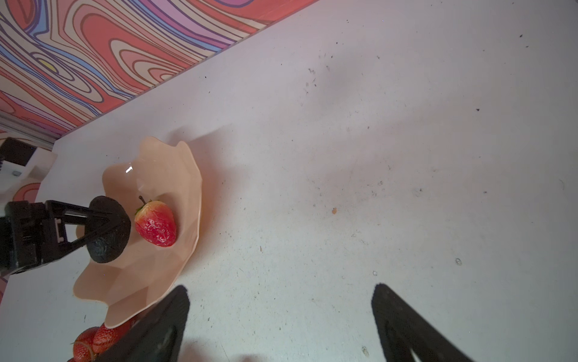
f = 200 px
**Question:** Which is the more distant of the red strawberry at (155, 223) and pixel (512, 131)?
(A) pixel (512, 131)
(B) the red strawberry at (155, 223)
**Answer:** B

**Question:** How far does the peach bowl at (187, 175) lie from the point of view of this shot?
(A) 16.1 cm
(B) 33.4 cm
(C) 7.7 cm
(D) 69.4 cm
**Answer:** B

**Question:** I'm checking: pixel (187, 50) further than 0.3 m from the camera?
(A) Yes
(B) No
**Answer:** A

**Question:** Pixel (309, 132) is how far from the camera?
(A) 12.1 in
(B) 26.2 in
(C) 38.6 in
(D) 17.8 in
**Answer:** A

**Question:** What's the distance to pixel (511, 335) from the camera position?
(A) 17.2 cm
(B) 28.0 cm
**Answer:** A

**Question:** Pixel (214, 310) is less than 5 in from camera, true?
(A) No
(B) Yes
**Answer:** A

